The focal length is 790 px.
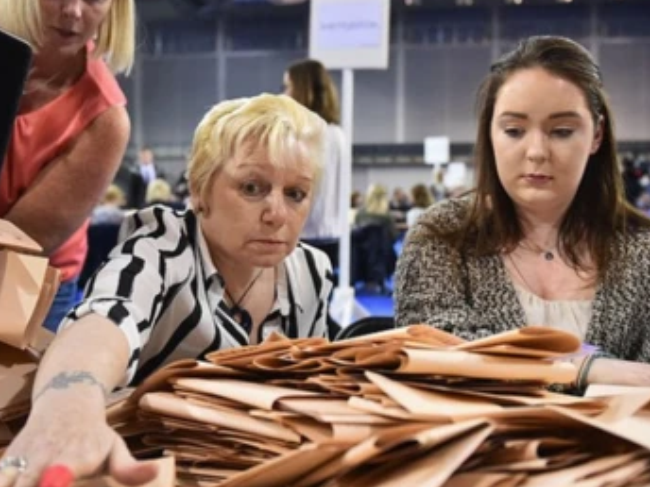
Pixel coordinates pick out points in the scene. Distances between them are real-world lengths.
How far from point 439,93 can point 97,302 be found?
53.1ft

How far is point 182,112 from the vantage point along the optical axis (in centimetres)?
1748

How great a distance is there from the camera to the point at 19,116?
1.45 m

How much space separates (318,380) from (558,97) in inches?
34.5

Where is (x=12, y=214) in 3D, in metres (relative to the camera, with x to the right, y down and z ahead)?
(-0.55, -0.05, 1.36)

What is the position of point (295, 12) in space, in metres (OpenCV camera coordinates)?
(-0.63, -4.98, 16.77)

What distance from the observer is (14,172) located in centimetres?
145

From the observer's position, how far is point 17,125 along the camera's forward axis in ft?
4.75

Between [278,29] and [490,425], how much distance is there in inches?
673

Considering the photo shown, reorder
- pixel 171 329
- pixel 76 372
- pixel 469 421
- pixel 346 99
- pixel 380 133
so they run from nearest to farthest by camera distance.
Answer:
pixel 469 421 < pixel 76 372 < pixel 171 329 < pixel 346 99 < pixel 380 133

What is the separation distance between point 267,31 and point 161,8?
2.34 m

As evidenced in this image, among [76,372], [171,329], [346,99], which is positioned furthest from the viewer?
[346,99]

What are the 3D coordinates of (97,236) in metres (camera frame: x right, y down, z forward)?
(-1.52, -0.05, 5.23)

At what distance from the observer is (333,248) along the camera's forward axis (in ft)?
13.2

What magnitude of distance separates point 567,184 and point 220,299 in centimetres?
67

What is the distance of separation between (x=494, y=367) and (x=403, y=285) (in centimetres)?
82

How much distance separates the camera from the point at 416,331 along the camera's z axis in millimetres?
895

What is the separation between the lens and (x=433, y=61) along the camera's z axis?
54.5ft

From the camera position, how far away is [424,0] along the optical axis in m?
16.2

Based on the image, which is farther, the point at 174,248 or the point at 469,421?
the point at 174,248

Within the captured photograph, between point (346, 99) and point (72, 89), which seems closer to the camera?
point (72, 89)

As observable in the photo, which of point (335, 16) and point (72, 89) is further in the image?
point (335, 16)

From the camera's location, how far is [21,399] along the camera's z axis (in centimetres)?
95
